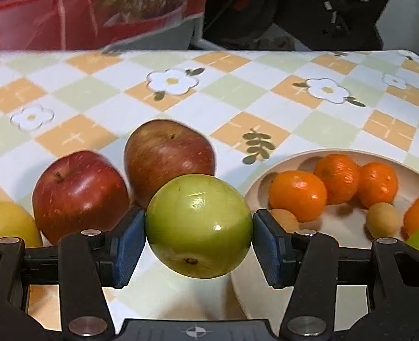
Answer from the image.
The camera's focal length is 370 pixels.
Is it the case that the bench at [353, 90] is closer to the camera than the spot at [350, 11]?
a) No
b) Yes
b)
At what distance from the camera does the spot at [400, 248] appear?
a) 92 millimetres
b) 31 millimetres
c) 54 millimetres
a)
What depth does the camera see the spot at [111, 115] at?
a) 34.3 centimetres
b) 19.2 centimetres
a)
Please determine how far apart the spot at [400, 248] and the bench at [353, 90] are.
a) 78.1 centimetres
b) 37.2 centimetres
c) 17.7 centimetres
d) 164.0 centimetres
b)
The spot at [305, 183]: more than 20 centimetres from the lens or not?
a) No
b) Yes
b)
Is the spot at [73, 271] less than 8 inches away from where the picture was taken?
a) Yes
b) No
a)
